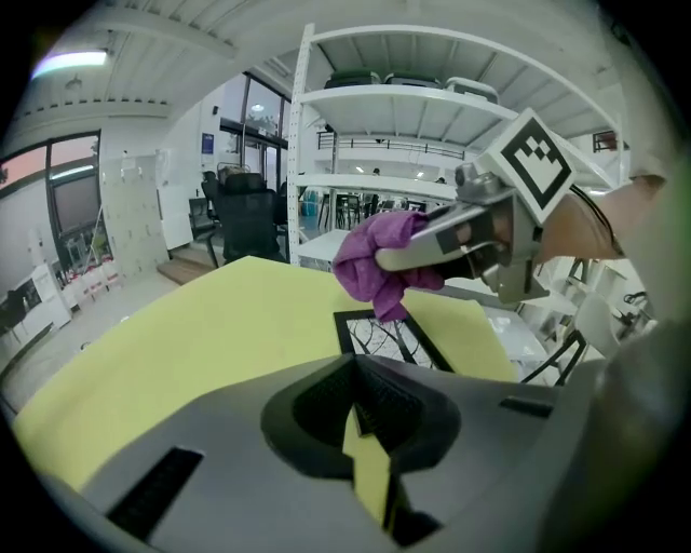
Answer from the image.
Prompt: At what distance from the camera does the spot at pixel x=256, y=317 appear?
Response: The spot at pixel x=256, y=317 sits about 225 millimetres away.

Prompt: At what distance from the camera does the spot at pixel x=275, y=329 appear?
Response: The spot at pixel x=275, y=329 sits about 208 millimetres away.

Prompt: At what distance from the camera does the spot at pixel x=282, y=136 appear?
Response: The spot at pixel x=282, y=136 sits about 4277 millimetres away.

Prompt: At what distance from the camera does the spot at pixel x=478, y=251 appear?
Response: The spot at pixel x=478, y=251 sits about 147 millimetres away.

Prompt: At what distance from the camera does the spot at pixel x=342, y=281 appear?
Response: The spot at pixel x=342, y=281 sits about 185 millimetres away.

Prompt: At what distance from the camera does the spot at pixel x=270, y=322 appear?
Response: The spot at pixel x=270, y=322 sits about 220 millimetres away.

